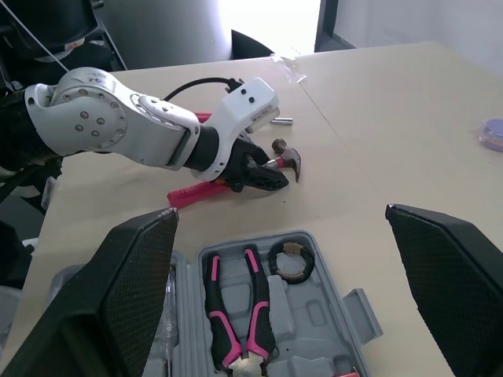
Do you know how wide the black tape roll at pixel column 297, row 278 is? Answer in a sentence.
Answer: Measured across, the black tape roll at pixel column 297, row 278 comes to 0.044 m.
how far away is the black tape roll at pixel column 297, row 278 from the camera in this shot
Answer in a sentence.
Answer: The camera sees the black tape roll at pixel column 297, row 278 at a depth of 0.275 m.
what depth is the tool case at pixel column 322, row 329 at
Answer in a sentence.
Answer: Judging by eye, the tool case at pixel column 322, row 329 is 0.245 m from the camera.
